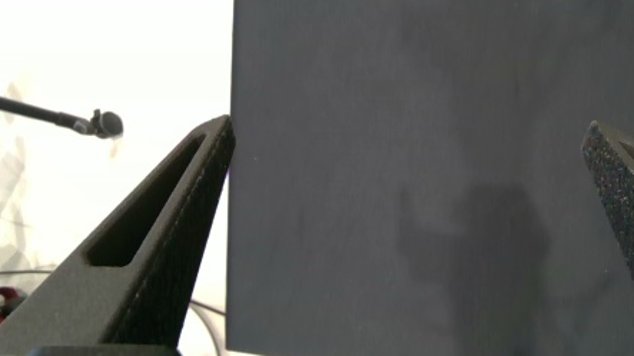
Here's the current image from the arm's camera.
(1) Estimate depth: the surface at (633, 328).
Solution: 364 millimetres
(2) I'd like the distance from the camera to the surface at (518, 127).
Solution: 393 millimetres
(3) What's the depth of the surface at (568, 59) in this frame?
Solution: 377 millimetres
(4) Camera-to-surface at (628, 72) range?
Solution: 360 millimetres
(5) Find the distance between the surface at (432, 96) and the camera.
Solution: 420 millimetres
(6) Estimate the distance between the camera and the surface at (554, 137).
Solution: 383 millimetres
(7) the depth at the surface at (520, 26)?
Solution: 390 millimetres
